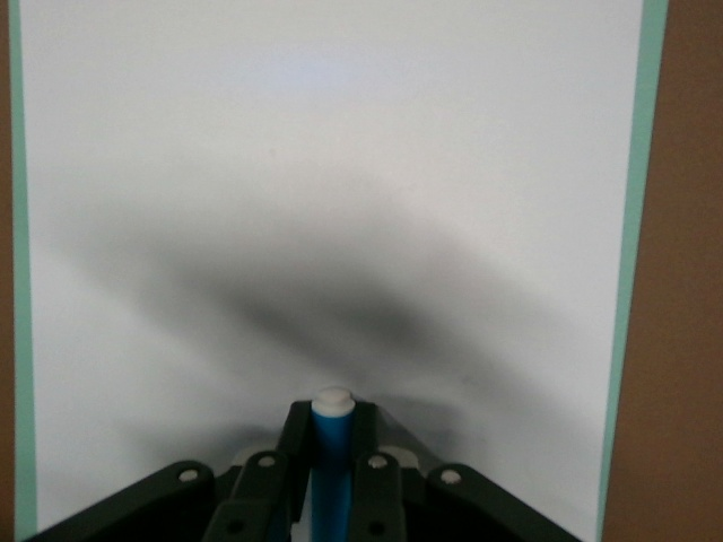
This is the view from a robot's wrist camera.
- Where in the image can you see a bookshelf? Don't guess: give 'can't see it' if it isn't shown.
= can't see it
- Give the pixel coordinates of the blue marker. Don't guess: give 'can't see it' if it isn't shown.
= (333, 453)
